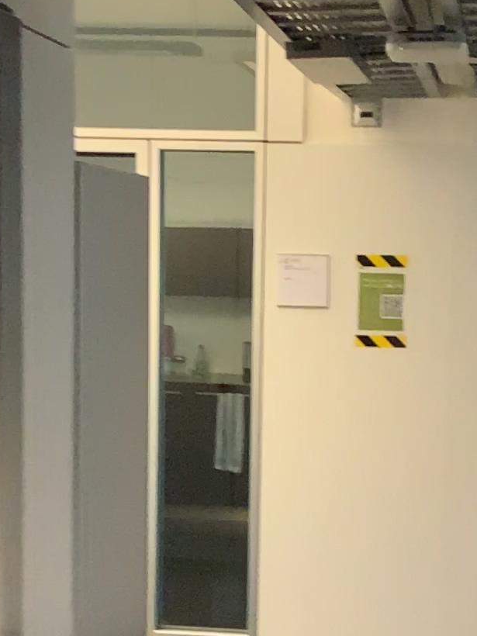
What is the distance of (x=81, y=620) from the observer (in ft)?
10.3

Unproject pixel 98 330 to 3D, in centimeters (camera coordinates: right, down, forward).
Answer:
(-35, 3, 317)

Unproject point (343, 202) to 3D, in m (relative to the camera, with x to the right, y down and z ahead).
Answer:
(0.42, -0.46, 4.93)

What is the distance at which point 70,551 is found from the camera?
3.03 metres

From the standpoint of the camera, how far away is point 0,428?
2323 millimetres

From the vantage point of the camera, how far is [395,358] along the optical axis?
16.1 feet

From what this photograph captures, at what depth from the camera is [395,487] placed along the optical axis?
4920 millimetres

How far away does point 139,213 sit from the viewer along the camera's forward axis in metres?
3.27

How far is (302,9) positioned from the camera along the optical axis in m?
3.24

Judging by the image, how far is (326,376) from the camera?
16.3 ft

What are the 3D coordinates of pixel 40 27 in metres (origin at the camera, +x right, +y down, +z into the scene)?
(-0.42, -0.61, 2.71)

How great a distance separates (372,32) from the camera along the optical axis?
3.43 metres
